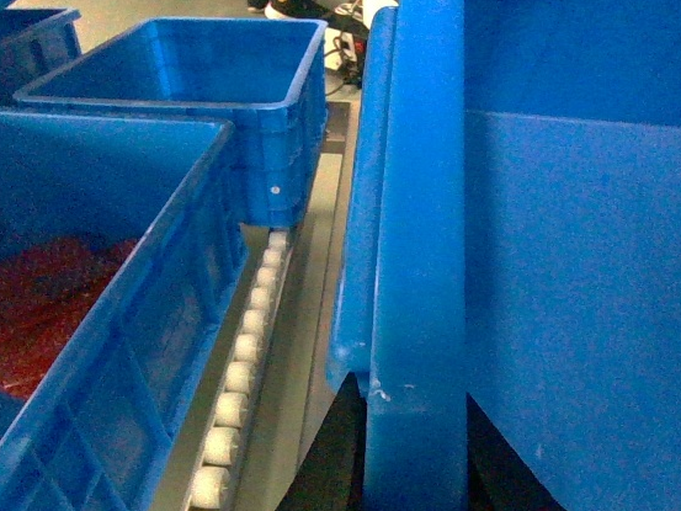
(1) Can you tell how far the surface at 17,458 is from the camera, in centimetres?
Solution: 22.0
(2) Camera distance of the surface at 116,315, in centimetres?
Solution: 31.0
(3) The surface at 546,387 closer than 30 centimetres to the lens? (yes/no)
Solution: yes
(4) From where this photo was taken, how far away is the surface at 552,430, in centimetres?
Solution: 22.4
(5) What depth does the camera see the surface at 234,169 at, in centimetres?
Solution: 60.0
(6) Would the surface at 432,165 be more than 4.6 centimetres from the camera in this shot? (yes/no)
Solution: yes
